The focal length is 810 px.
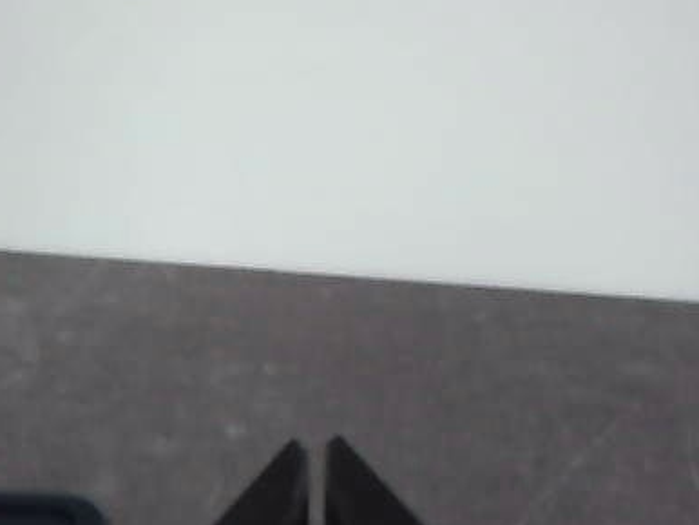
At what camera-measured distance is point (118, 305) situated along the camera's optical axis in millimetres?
645

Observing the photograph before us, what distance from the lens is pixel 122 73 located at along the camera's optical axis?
26.85 inches

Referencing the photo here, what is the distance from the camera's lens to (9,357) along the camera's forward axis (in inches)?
21.77

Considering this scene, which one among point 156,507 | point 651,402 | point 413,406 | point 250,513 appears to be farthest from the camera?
point 651,402

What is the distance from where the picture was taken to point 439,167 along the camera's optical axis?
0.718 meters

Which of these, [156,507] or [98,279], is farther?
[98,279]

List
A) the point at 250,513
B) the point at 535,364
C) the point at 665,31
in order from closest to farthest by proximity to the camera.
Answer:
the point at 250,513, the point at 535,364, the point at 665,31

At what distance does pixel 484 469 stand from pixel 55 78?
0.473 m

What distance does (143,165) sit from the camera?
71.0 cm

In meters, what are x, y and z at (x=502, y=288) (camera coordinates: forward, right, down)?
(0.760, 0.141, 0.024)

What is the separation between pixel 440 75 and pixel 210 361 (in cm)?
30.9

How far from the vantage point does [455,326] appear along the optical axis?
0.671 metres

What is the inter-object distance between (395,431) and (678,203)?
377 millimetres

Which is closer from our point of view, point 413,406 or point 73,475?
point 73,475

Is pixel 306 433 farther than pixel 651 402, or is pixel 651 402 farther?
pixel 651 402

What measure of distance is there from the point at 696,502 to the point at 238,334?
12.91 inches

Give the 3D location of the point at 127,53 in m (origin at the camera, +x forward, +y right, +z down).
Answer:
(0.676, -0.185, -0.175)

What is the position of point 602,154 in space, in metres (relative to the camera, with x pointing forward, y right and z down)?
(0.718, 0.217, -0.093)

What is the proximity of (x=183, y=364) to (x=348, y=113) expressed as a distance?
266 mm

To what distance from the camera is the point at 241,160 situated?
711mm

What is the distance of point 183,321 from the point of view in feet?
2.074

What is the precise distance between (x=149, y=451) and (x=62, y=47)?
376 mm

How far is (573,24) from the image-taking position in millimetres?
679
